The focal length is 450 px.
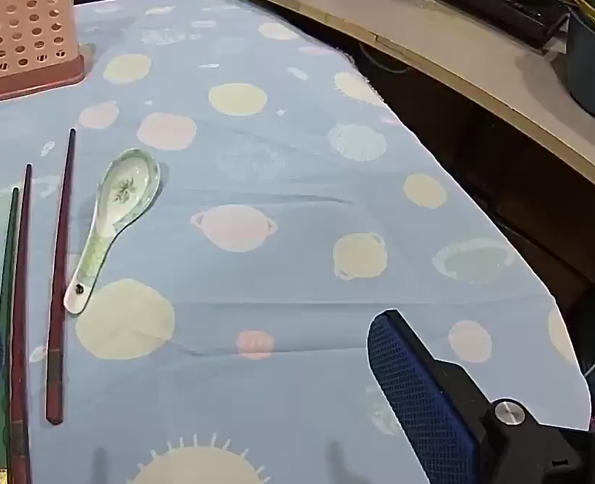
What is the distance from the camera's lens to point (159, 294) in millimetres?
245

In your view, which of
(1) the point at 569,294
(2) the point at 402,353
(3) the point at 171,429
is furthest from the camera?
(1) the point at 569,294

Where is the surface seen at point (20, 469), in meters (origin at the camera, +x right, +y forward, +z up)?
(-0.119, 0.162, -0.111)

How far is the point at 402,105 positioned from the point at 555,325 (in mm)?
351

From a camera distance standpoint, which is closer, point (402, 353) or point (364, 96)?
point (402, 353)

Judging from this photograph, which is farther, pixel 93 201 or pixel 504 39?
pixel 504 39

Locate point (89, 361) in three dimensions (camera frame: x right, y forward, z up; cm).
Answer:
(-10.4, 21.0, -6.4)

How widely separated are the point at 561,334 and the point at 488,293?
0.065 metres

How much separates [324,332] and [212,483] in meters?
0.100

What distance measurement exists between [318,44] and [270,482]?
18.09 inches

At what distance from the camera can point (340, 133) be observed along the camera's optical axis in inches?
14.71

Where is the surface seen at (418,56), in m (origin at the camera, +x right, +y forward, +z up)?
(0.138, 0.443, 0.189)

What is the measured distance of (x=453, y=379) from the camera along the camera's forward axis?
0.296 ft

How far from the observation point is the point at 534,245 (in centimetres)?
58.8

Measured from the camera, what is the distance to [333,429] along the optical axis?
0.212 m

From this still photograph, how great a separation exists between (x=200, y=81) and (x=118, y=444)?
329mm

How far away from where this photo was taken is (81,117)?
34.1 centimetres

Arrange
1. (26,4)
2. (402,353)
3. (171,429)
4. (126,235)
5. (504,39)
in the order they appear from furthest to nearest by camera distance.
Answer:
(504,39) → (26,4) → (126,235) → (171,429) → (402,353)

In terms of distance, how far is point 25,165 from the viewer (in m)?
0.295

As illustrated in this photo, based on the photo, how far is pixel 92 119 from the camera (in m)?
0.344

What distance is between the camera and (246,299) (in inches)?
9.97

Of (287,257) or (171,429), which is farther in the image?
(287,257)

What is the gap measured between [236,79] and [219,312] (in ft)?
0.843
